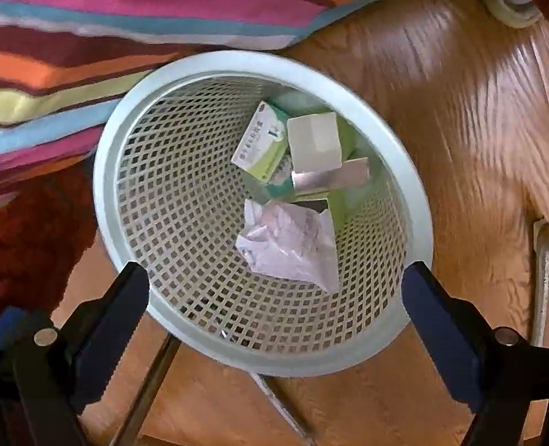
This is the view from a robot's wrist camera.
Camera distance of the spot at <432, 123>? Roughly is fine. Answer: About 0.35 m
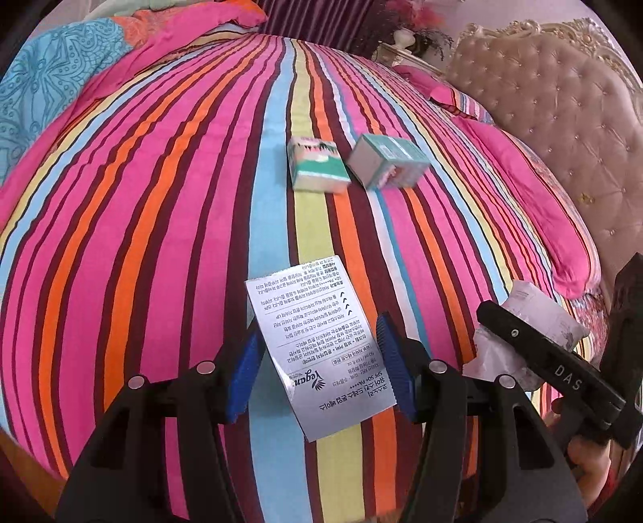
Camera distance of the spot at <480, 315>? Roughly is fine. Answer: About 0.15 m
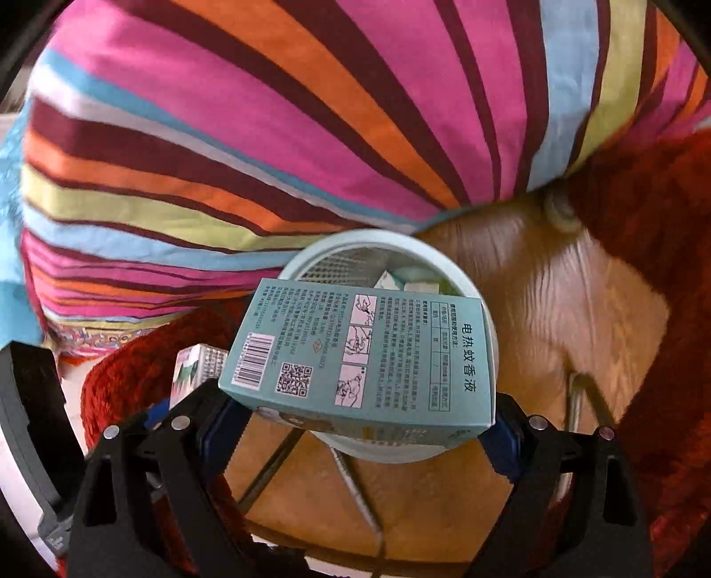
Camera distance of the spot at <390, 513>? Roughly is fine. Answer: About 0.56 m
